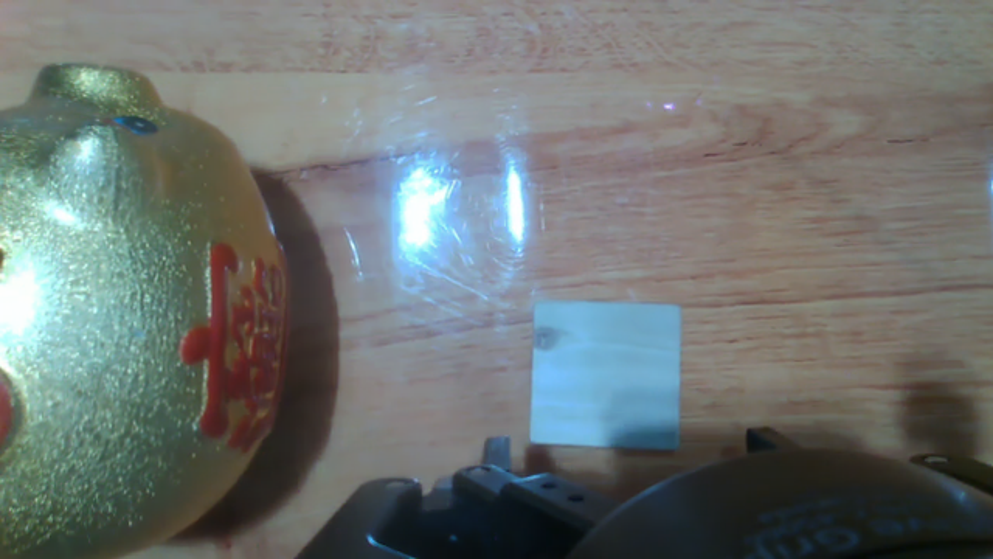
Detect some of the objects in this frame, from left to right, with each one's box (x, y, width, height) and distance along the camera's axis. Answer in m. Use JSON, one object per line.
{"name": "gold piggy bank", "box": [0, 65, 287, 494], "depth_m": 0.192}
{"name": "white square tile", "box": [531, 301, 150, 149], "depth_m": 0.239}

